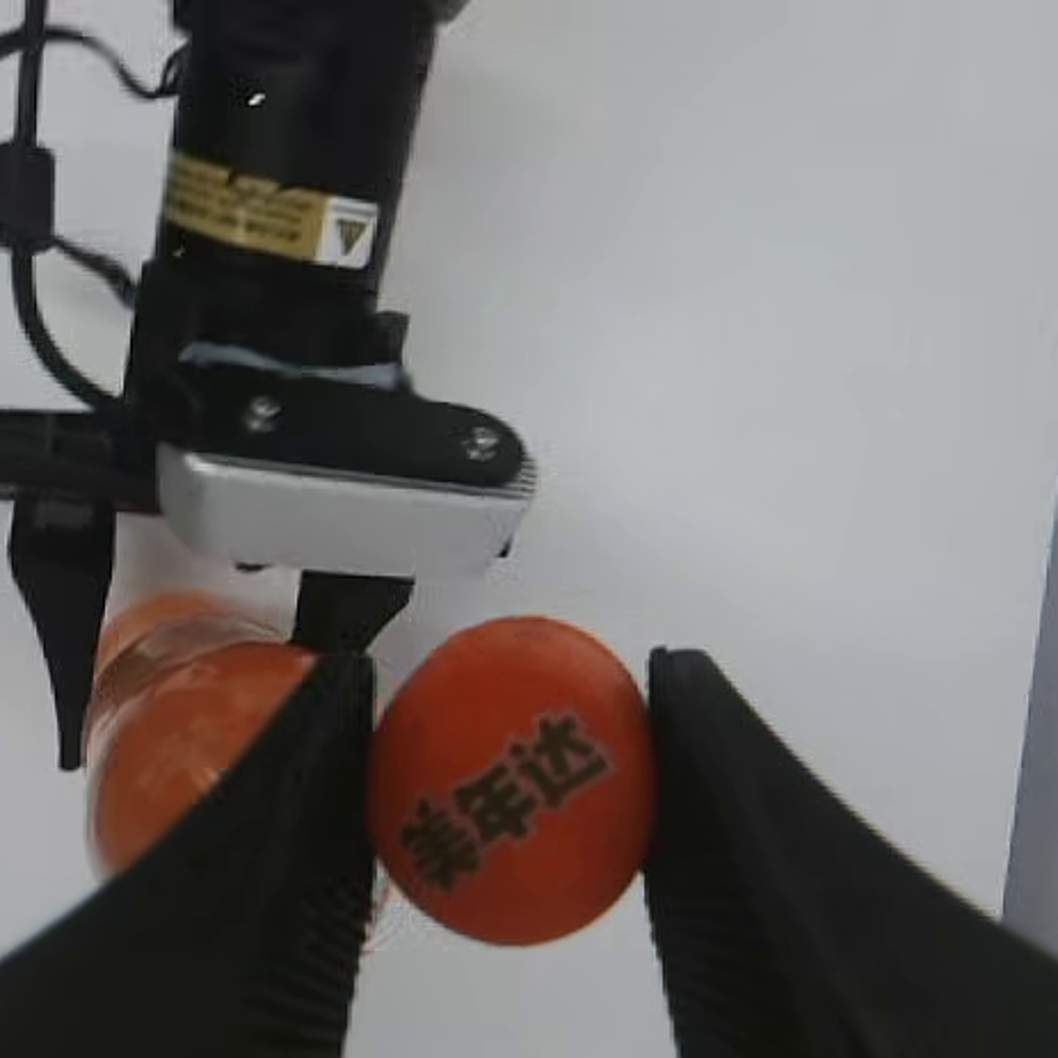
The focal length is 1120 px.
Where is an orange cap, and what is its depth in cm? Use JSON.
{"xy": [510, 780], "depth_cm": 10.6}
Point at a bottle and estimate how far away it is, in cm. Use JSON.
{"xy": [181, 732], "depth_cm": 20.0}
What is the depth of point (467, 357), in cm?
42.4
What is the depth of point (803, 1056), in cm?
6.2
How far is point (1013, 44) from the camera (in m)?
0.524
